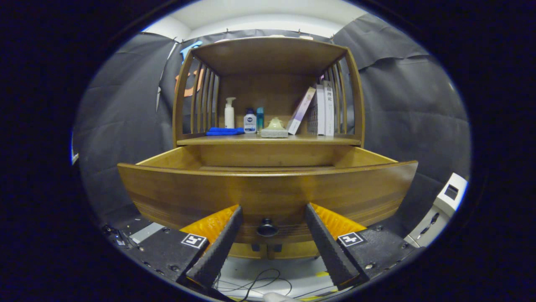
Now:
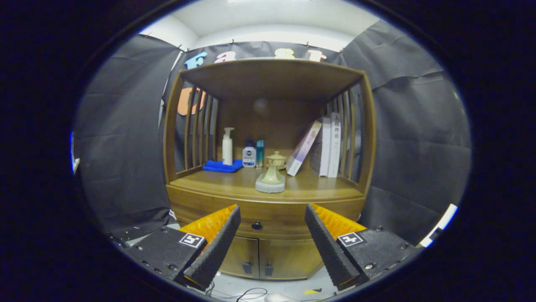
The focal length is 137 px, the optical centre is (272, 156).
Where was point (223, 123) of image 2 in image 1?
[224, 96]
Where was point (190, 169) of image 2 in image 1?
[195, 133]
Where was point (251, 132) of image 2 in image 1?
[250, 103]
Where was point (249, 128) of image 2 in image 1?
[249, 99]
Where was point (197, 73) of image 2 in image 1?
[203, 50]
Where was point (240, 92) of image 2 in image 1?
[240, 67]
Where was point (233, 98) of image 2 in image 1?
[232, 74]
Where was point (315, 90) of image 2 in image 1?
[307, 64]
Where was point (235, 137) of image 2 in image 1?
[237, 107]
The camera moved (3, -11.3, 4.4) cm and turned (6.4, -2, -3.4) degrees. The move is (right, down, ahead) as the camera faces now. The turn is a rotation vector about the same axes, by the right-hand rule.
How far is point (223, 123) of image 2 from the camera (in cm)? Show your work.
In image 1: (224, 96)
Lens distortion: too large to triangulate
Depth ~ 63.6 cm
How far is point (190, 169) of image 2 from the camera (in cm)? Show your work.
In image 1: (195, 133)
Lens distortion: too large to triangulate
Depth ~ 42.1 cm
